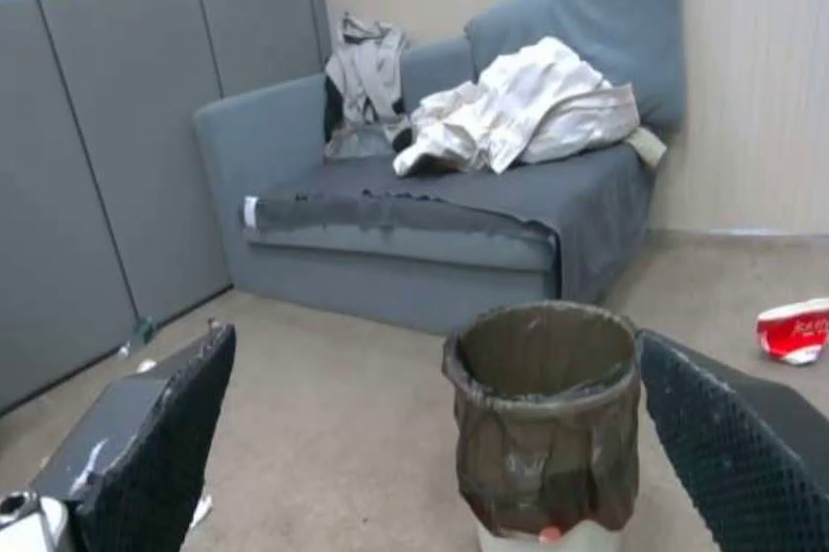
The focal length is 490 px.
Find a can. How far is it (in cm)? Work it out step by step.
Position in the image: (546, 446)
Edges: (456, 453), (637, 453)
Size in pixels = 637 - 456 = 181 px
Actual size ≈ 22.0 cm
Depth = focal length · actual size / size in pixels = 490 · 22.0 / 181 = 59.6 cm
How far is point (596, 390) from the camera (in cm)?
53.2
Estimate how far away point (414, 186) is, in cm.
132.0
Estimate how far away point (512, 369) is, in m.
0.764
